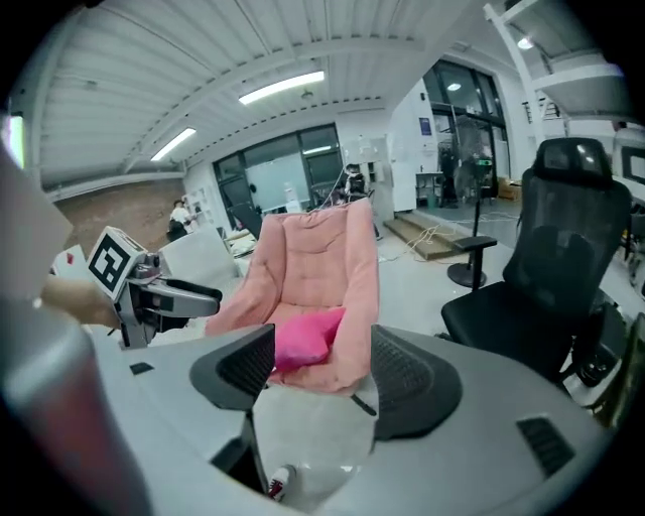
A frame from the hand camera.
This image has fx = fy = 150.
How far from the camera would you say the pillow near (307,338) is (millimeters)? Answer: 410
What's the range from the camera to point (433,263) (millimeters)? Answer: 1498
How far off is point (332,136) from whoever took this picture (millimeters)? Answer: 3117
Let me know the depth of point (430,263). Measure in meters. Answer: 1.521
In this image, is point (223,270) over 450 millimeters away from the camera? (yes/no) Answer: Yes.
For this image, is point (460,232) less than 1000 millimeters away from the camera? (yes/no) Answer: No.
